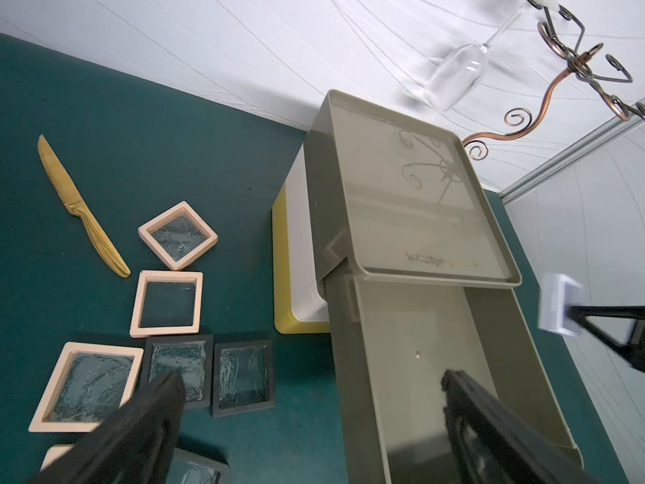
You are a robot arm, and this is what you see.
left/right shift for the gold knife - left by 303 mm
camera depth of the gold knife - 333 mm
